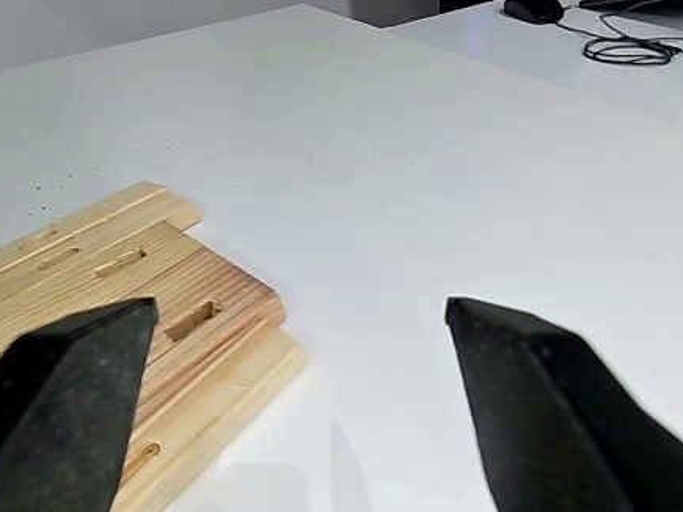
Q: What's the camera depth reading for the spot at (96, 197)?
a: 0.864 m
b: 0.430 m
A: b
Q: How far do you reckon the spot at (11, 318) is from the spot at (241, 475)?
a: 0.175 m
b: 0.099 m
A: a
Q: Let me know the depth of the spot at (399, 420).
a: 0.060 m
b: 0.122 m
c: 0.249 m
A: c
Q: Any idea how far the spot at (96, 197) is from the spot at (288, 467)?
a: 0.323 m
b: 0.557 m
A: a
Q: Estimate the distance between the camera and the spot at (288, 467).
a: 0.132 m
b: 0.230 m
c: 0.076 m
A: b
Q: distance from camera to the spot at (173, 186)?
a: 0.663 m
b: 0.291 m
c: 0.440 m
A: c
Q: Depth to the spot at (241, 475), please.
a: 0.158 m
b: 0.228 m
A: b
